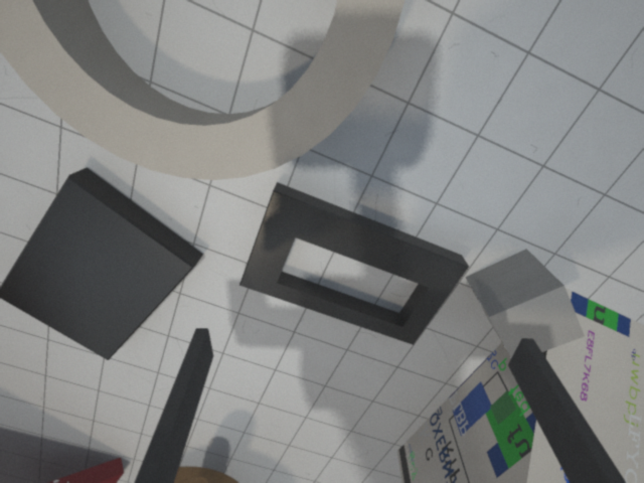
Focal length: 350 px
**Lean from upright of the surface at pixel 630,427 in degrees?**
47 degrees

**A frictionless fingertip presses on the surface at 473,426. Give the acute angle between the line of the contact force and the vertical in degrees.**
90 degrees

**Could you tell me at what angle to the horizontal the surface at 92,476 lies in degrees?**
90 degrees

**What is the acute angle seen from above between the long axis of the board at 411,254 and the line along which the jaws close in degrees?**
20 degrees

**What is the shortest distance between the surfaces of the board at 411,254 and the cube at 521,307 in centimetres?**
0.7 cm

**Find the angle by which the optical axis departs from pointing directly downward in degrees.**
27 degrees

